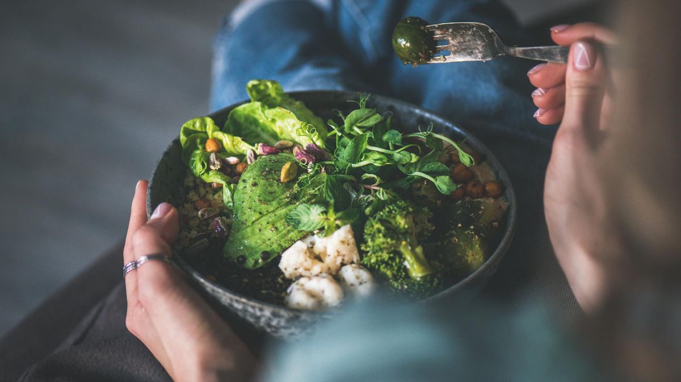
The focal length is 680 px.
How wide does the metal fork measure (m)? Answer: Maybe 0.020 m.
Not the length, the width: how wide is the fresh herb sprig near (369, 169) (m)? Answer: I'd put it at 0.057 m.
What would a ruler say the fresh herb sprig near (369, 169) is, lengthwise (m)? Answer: About 0.097 m.
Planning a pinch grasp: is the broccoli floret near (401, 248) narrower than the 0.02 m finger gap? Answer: No.
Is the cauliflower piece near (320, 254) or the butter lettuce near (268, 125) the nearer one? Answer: Closer: the cauliflower piece
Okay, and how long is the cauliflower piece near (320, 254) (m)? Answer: Around 0.041 m, longest side.
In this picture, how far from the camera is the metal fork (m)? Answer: Looks like 0.386 m.
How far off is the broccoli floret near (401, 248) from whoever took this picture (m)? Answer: It's 0.342 m away.
